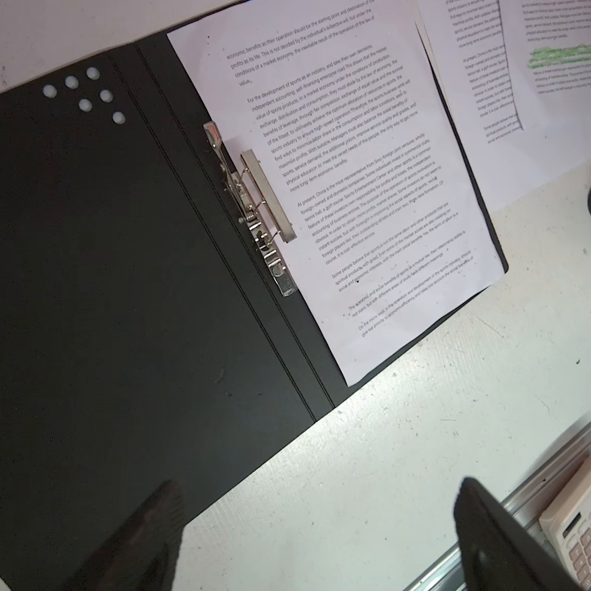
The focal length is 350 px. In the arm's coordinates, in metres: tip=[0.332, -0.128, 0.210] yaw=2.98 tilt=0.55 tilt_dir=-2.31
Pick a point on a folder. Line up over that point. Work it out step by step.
Folder: pixel (70, 344)
Where the gripper would land: (232, 370)
Offset right in the image ~ -0.110 m
Offset up in the image ~ 0.024 m
Image right, in the arm's axes = (cos(yaw), sin(yaw)) = (cos(2.98), sin(2.98)) = (-0.987, 0.161)
Image up, in the arm's axes = (-sin(yaw), cos(yaw)) = (-0.161, -0.987)
Move = offset right * image right + offset up * image up = -0.110 * (-0.987, 0.161) + 0.024 * (-0.161, -0.987) = (0.105, -0.041) m
Target = tip + move = (0.332, -0.128) + (0.105, -0.041) = (0.437, -0.169) m
Length of the move = sqrt(0.105**2 + (-0.041)**2) = 0.113 m
Already lined up (within 0.02 m)? 0.113 >= 0.02, so no
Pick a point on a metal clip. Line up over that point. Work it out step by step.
Metal clip: pixel (240, 193)
Where the gripper would land: (232, 370)
Offset right in the image ~ 0.006 m
Offset up in the image ~ 0.132 m
Image right, in the arm's axes = (cos(yaw), sin(yaw)) = (cos(2.98), sin(2.98)) = (-0.987, 0.161)
Image up, in the arm's axes = (-sin(yaw), cos(yaw)) = (-0.161, -0.987)
Move = offset right * image right + offset up * image up = 0.006 * (-0.987, 0.161) + 0.132 * (-0.161, -0.987) = (-0.027, -0.129) m
Target = tip + move = (0.332, -0.128) + (-0.027, -0.129) = (0.305, -0.257) m
Length of the move = sqrt((-0.027)**2 + (-0.129)**2) = 0.132 m
Already lined up (within 0.02 m)? 0.132 >= 0.02, so no
